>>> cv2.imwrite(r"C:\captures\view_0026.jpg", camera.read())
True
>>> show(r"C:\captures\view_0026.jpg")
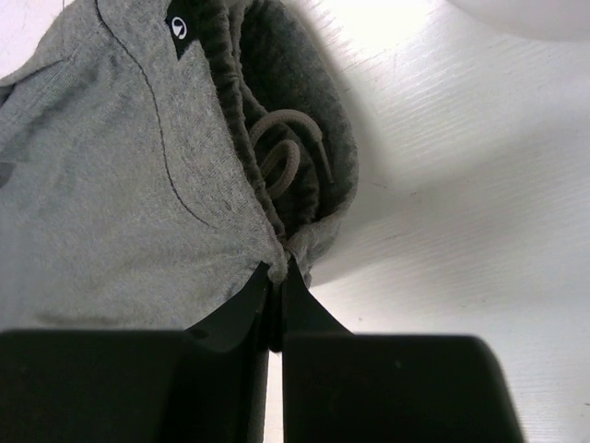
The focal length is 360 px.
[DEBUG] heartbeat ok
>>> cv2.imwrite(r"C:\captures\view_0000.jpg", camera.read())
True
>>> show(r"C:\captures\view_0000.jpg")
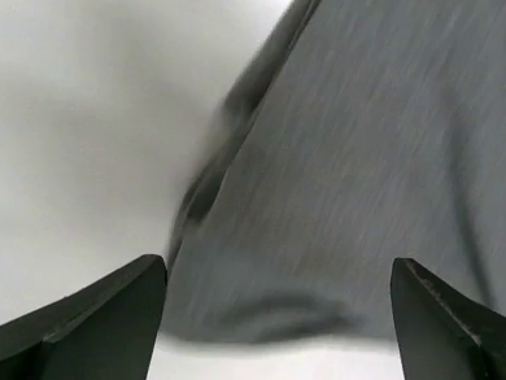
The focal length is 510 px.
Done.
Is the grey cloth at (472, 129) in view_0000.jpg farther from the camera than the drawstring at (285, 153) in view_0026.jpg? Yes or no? Yes
